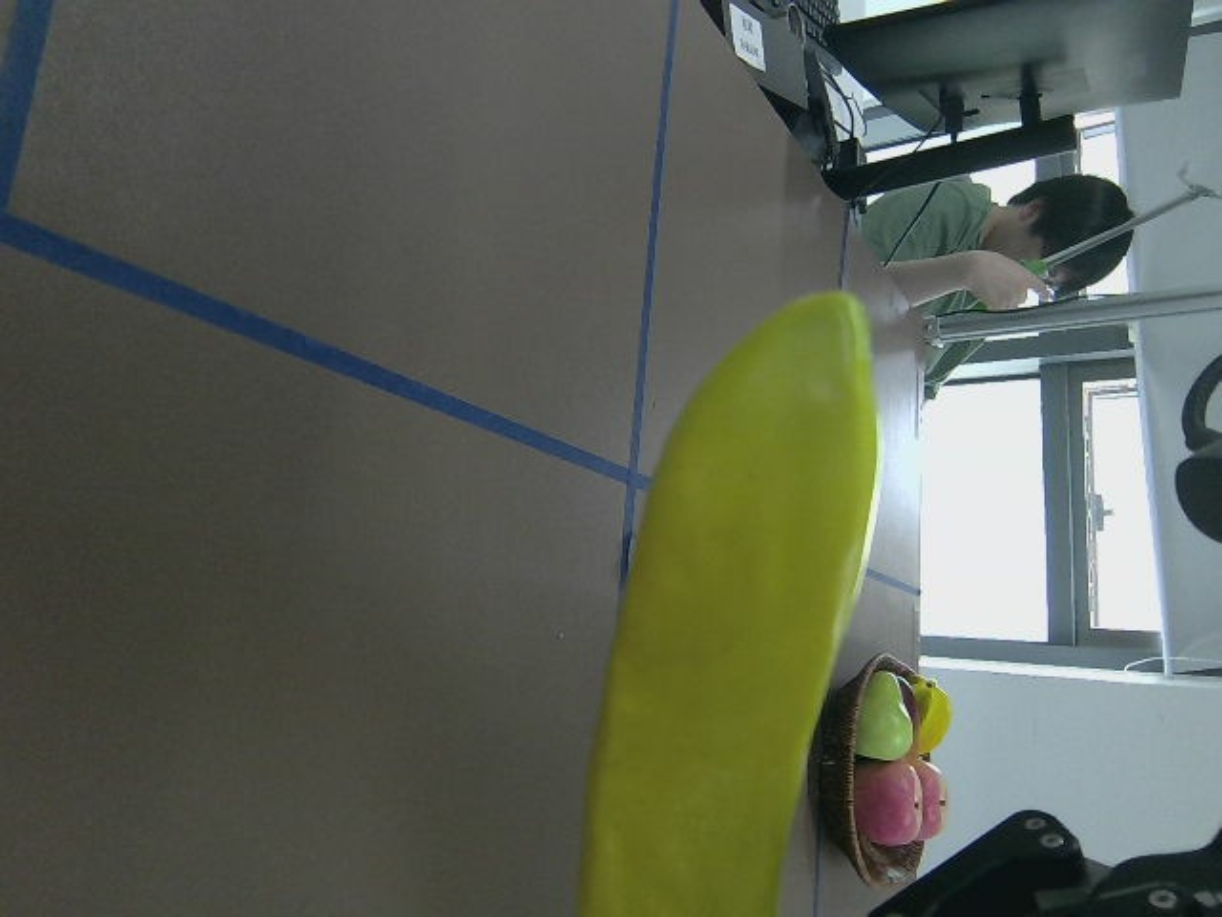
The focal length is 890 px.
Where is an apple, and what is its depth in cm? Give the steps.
Position in the image: (884, 784)
Edges: (887, 763), (887, 845)
Size in pixels = 845 - 763 = 82 px
Real size ~ 8.0 cm
Depth = focal length * real size / size in pixels = 890 * 8.0 / 82 = 86.8 cm
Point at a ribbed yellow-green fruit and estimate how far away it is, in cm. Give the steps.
Position in the image: (745, 581)
Edges: (629, 585), (841, 635)
Size in pixels = sqrt((841 - 629)**2 + (635 - 585)**2) = 218 px
Real size ~ 3.1 cm
Depth = focal length * real size / size in pixels = 890 * 3.1 / 218 = 12.7 cm
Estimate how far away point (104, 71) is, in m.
0.304
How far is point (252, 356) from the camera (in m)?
0.351
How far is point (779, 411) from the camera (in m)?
0.125
